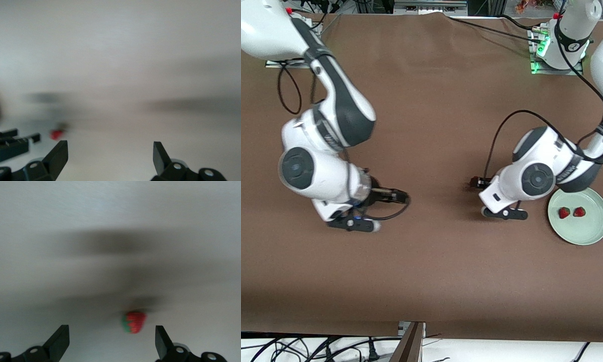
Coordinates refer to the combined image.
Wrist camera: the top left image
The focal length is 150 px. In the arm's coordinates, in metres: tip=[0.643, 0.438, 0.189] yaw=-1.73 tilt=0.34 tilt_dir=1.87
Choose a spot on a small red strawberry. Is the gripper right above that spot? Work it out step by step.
Small red strawberry: at (56, 134)
Where the gripper would land: (141, 95)
Offset right in the picture ≈ -0.246 m
Offset up in the picture ≈ -0.136 m
Picture right, in the arm's axes = (cos(yaw), sin(yaw)) = (cos(-1.73), sin(-1.73)) = (-0.159, -0.987)
Picture up, in the arm's axes = (-sin(yaw), cos(yaw)) = (0.987, -0.159)
Move = offset right * picture right + offset up * picture up = -0.246 * (-0.159, -0.987) + (-0.136) * (0.987, -0.159) = (-0.095, 0.264) m
Goal = tip + move = (0.643, 0.438) + (-0.095, 0.264) = (0.548, 0.702) m
Distance to move = sqrt((-0.095)^2 + 0.264^2) = 0.281 m
Lined up (within 0.02 m)? 0.281 >= 0.02, so no
